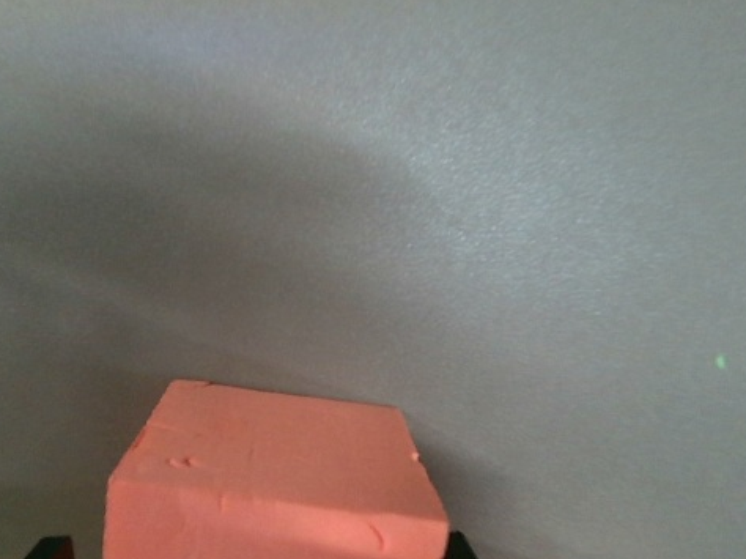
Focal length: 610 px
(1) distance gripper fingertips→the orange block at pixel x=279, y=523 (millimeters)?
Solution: 65 mm.
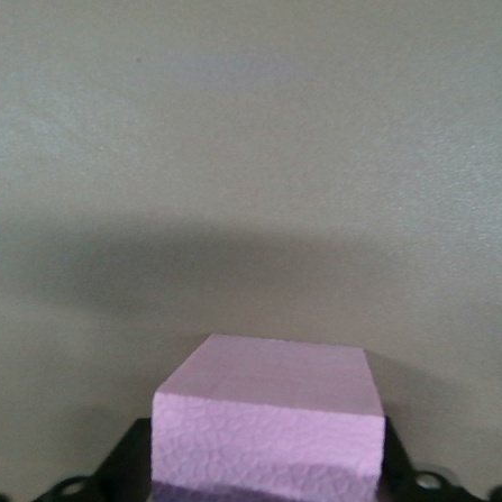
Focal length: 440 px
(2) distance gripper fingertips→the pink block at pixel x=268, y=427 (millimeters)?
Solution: 58 mm.
